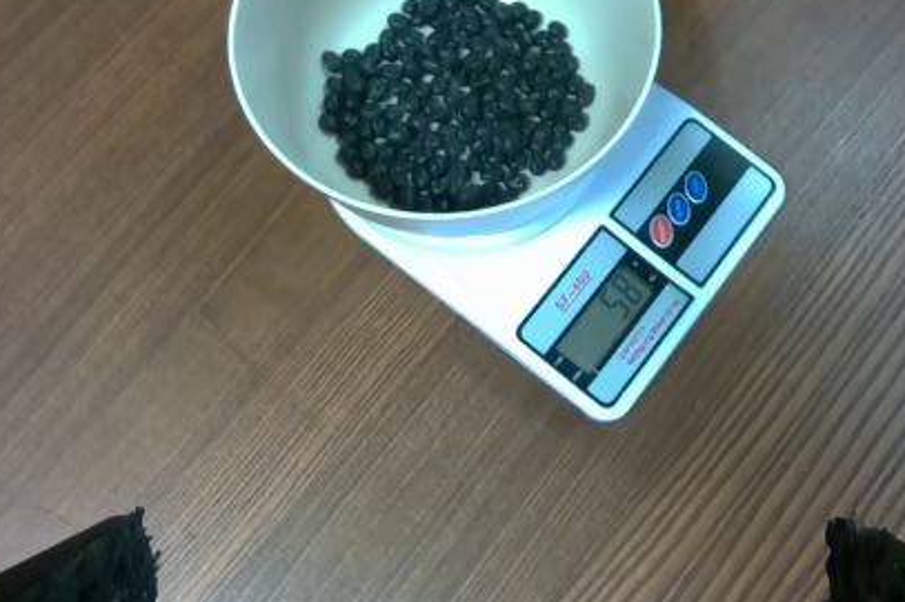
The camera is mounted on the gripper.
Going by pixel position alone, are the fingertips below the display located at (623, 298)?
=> yes
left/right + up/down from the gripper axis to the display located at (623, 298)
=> 55 millimetres right, then 73 millimetres down
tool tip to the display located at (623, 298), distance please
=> 249 millimetres
